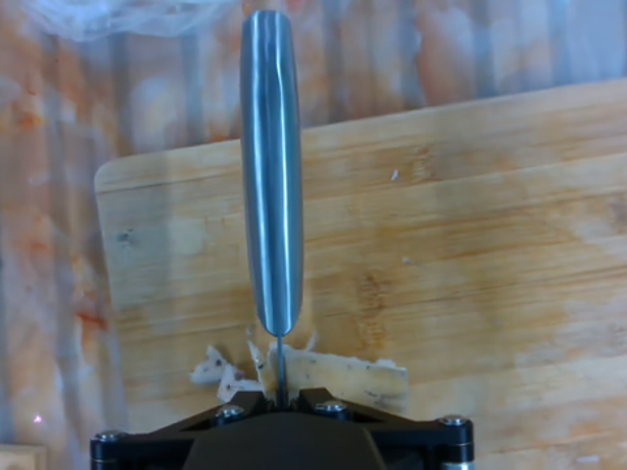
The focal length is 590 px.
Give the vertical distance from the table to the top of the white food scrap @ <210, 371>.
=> Approximately 0.019 metres
